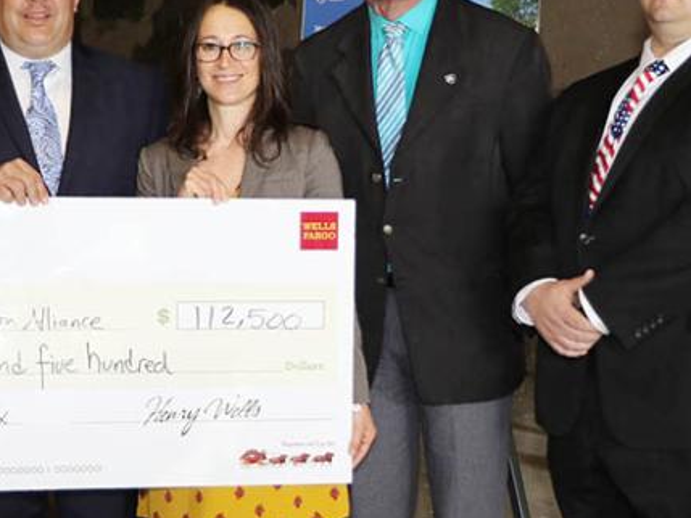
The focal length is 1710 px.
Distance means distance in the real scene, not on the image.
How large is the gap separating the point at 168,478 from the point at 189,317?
0.95ft

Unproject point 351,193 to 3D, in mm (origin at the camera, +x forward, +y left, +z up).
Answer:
(3285, -11, 124)

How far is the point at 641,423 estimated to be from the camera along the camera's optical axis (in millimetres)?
2983

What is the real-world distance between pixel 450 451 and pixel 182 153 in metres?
0.75

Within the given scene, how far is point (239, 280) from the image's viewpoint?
3.05 metres

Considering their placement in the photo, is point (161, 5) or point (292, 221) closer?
point (292, 221)

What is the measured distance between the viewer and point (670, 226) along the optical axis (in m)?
2.89

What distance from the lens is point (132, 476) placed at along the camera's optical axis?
9.91 feet

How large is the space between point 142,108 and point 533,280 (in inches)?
32.2

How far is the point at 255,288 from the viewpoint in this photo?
3053 mm

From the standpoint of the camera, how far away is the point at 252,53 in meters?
3.06

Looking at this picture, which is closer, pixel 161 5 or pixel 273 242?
pixel 273 242

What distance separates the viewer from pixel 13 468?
2970mm

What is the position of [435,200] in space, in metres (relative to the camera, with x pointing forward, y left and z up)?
(3.21, -0.17, 0.11)

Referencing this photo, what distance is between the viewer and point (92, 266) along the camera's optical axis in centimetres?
300

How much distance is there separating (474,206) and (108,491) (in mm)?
888

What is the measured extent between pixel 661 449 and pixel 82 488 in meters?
1.02

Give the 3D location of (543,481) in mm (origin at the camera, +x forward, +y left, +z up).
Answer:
(6496, -743, -840)

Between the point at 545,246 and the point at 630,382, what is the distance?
11.8 inches

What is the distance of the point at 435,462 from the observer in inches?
130
